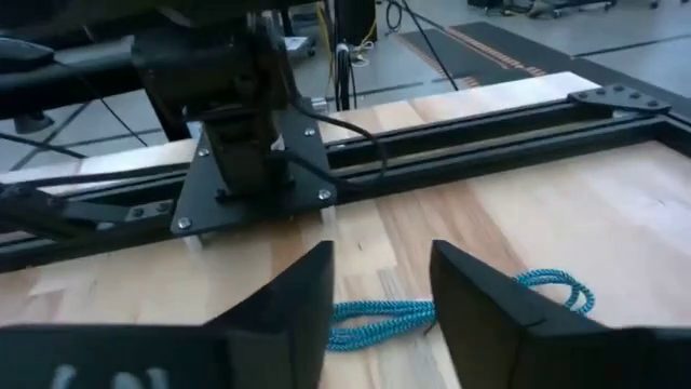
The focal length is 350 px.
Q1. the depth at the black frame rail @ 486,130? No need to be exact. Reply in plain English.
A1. It's 33 centimeters away.

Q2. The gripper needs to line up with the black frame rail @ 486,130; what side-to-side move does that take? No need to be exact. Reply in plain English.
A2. Should be 12 centimeters right.

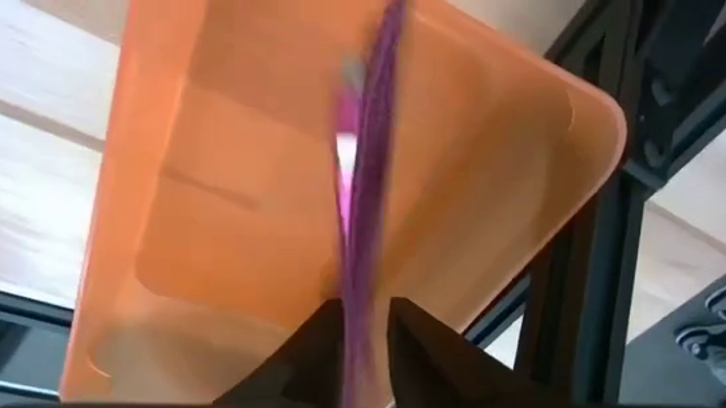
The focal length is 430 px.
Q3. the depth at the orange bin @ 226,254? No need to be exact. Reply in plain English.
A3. It's 22 centimeters away.

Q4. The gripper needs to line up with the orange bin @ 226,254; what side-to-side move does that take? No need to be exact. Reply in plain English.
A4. Should be 6 centimeters left.

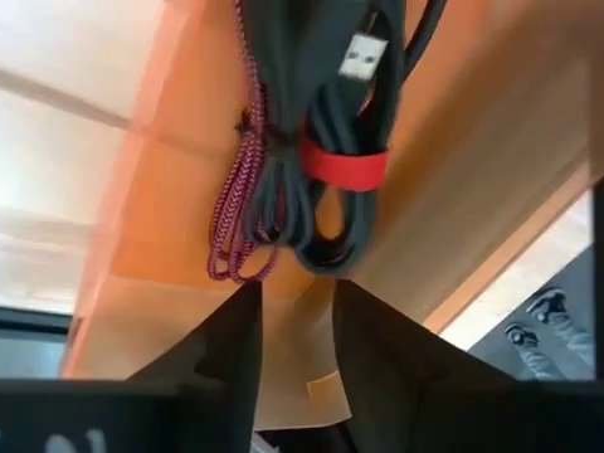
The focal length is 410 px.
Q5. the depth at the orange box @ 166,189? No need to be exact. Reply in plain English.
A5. It's 17 centimeters away.

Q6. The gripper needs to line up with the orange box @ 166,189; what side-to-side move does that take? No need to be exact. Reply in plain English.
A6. Should be 5 centimeters left.

